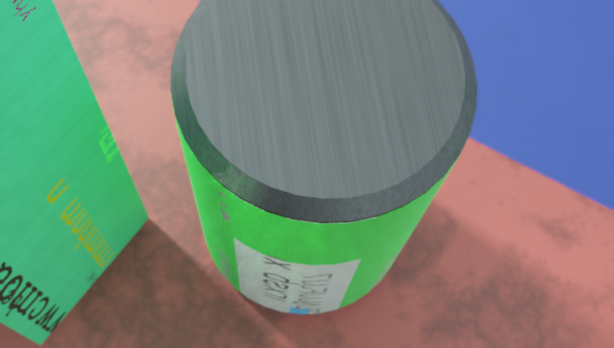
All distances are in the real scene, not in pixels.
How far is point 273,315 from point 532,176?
115mm

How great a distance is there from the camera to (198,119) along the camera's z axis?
0.537ft

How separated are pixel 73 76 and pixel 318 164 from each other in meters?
0.061

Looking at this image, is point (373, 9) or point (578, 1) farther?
point (578, 1)

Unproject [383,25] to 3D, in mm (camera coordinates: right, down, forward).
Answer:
(19, -36, 176)

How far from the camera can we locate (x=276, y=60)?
171 mm

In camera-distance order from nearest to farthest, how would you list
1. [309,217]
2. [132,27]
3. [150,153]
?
[309,217] < [150,153] < [132,27]

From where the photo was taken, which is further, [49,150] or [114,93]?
[114,93]

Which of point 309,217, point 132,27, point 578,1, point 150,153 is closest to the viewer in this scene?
point 309,217

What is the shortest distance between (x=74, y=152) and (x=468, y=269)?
150mm

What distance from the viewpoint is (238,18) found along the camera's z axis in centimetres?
17.5

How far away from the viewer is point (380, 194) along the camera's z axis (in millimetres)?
160

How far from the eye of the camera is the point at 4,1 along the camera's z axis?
0.133 meters

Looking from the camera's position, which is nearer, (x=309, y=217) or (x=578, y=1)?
(x=309, y=217)

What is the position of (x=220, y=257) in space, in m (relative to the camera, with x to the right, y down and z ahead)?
(-0.028, 0.027, 0.235)

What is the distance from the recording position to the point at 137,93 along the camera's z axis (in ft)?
0.946

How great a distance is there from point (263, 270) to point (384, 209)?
0.197 feet

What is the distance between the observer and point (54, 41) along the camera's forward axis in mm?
154

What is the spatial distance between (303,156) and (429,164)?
0.028 meters

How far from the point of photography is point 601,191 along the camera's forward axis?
1.154 metres

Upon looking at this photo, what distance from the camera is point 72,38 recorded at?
29.6cm

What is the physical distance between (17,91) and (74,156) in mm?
41

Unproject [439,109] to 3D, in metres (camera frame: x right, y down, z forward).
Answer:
(0.031, -0.015, 0.168)
